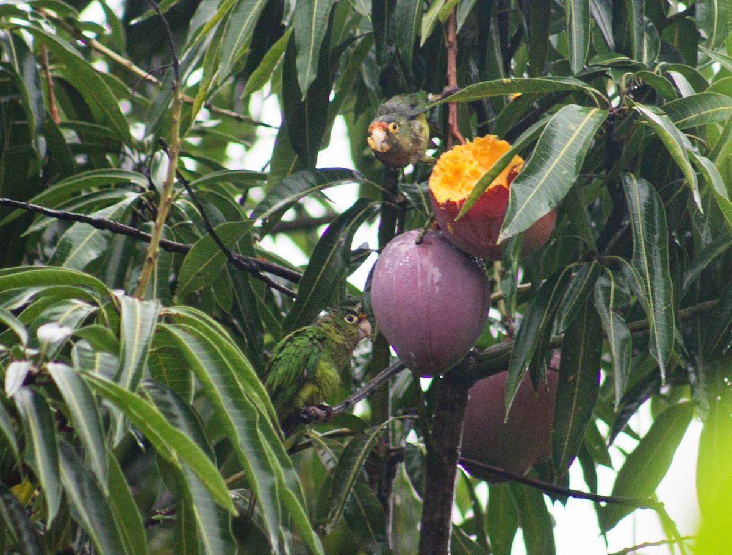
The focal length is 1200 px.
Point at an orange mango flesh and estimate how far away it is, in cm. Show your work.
Location: (471, 170)
Edges: (429, 187), (519, 156)
Apparent size = √((519 - 429)² + (187 - 156)²) = 95 px
True size ≈ 8.0 cm
Depth = focal length × true size / apparent size = 1200 × 8.0 / 95 = 101.1 cm
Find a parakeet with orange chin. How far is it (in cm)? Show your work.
Location: (312, 360)
Edges: (273, 404), (358, 310)
Apparent size = √((358 - 273)² + (404 - 310)²) = 127 px
True size ≈ 13.8 cm
Depth = focal length × true size / apparent size = 1200 × 13.8 / 127 = 130.4 cm
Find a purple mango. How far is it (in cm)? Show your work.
Location: (429, 301)
Edges: (415, 229), (444, 371)
Apparent size = √((444 - 415)² + (371 - 229)²) = 145 px
True size ≈ 12.3 cm
Depth = focal length × true size / apparent size = 1200 × 12.3 / 145 = 101.8 cm
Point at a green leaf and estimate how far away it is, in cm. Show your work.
Location: (652, 263)
Edges: (639, 178), (663, 377)
Apparent size = √((663 - 639)² + (377 - 178)²) = 200 px
True size ≈ 16.4 cm
Depth = focal length × true size / apparent size = 1200 × 16.4 / 200 = 98.4 cm
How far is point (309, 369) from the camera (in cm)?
129.8
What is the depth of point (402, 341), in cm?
101.6
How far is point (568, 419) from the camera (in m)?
1.09
